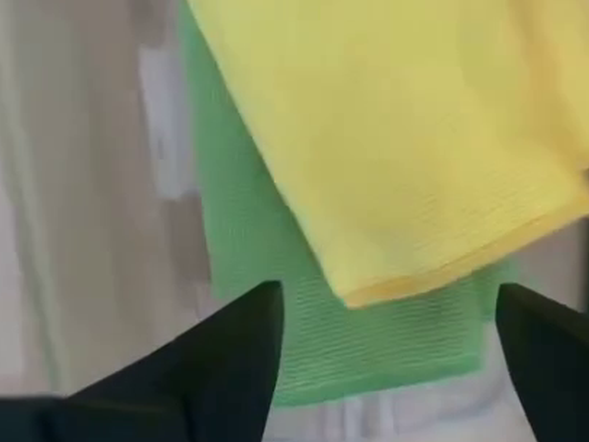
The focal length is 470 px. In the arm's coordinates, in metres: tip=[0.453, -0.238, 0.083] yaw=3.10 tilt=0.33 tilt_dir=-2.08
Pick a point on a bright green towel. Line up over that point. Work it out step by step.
Bright green towel: pixel (314, 307)
Spot straight below the gripper: (357, 284)
Gap right in the picture ≈ -0.012 m
Gap up in the picture ≈ -0.013 m
Picture right, in the arm's axes = (cos(yaw), sin(yaw)) = (cos(3.10), sin(3.10)) = (-0.999, 0.042)
Picture up, in the arm's axes = (-sin(yaw), cos(yaw)) = (-0.042, -0.999)
Move = gap right × picture right + gap up × picture up = -0.012 × (-0.999, 0.042) + (-0.013) × (-0.042, -0.999) = (0.013, 0.012) m
Goal = tip + move = (0.453, -0.238) + (0.013, 0.012) = (0.466, -0.226) m
Distance to move = √(0.013² + 0.012²) = 0.018 m
Lined up before moving (within 0.02 m)? 0.018 < 0.02, so yes
